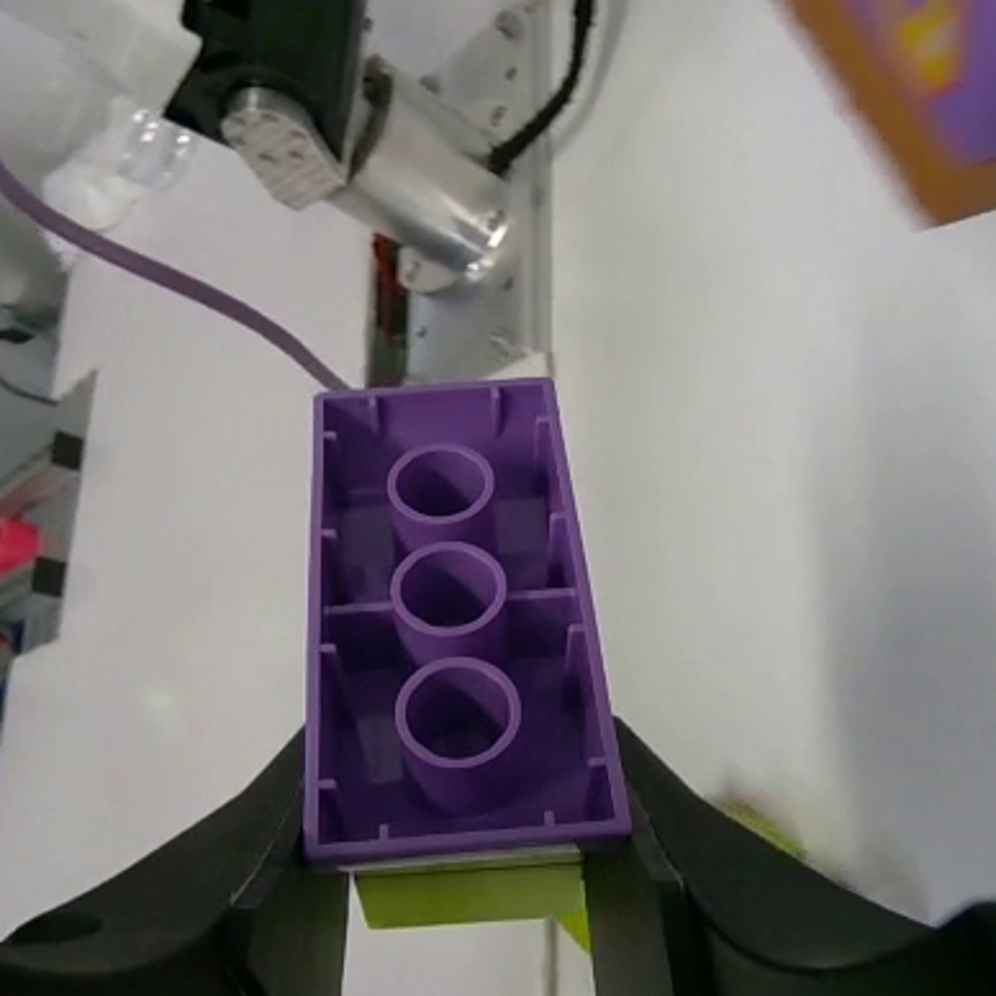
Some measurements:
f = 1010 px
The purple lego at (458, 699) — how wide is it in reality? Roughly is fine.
The breadth of the purple lego at (458, 699) is about 0.03 metres.
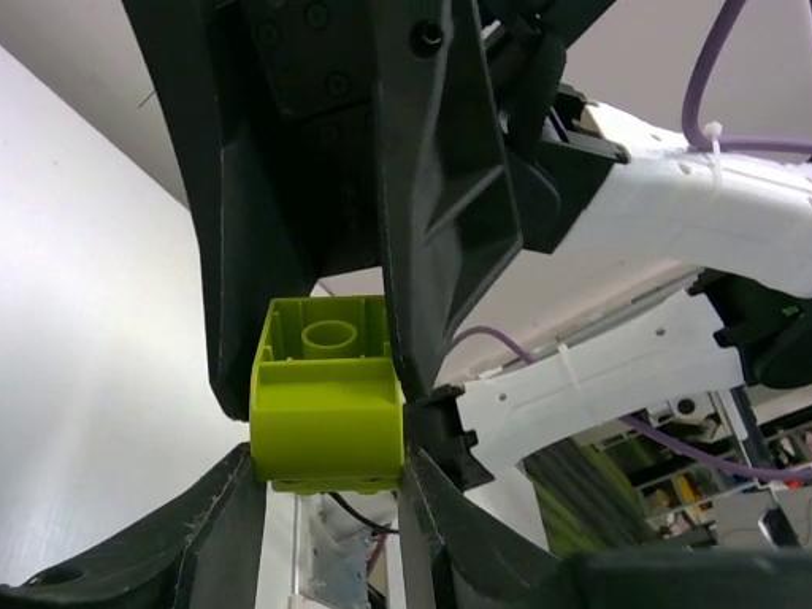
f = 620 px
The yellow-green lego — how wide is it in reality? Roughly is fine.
The breadth of the yellow-green lego is about 0.03 metres.
